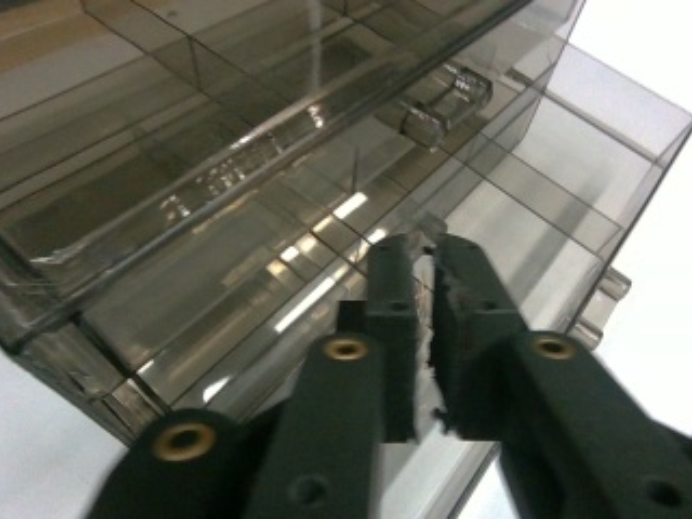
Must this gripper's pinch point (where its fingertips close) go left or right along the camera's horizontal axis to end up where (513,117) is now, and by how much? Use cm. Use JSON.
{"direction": "right", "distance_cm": 6.4}

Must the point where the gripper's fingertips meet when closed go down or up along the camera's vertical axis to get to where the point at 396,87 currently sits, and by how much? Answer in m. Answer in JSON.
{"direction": "up", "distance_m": 0.050}

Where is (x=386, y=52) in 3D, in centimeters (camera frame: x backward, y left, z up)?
(-12.2, -1.1, 5.4)

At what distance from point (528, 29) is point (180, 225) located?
0.143 metres

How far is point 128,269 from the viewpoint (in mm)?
81

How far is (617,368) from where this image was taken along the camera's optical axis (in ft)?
0.614

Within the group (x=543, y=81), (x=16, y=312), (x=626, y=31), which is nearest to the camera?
(x=16, y=312)

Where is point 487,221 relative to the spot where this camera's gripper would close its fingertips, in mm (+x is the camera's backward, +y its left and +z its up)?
(-115, -53, 26)

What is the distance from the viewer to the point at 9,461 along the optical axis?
158 millimetres

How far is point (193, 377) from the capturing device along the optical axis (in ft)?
0.586

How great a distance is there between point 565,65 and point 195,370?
0.680ft

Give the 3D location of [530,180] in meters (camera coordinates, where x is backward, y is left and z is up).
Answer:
(-0.245, -0.099, 0.042)

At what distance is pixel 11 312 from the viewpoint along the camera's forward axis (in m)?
0.071

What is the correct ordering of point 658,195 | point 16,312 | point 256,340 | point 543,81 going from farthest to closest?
point 658,195 → point 543,81 → point 256,340 → point 16,312

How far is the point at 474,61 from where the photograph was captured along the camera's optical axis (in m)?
0.142

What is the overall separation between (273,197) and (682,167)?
26.8 cm

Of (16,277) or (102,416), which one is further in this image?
(102,416)

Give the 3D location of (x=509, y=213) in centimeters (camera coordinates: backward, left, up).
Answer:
(-23.1, -8.2, 2.3)

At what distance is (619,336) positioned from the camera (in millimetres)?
195

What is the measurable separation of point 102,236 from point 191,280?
2.0 cm

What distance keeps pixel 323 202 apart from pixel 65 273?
0.204 ft

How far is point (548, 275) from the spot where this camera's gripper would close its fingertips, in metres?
0.125

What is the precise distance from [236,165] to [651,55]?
365 millimetres

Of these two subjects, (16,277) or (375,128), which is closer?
(16,277)

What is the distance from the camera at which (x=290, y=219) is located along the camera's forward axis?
0.380 ft

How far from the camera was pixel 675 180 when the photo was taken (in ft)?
0.833

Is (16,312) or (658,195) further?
(658,195)
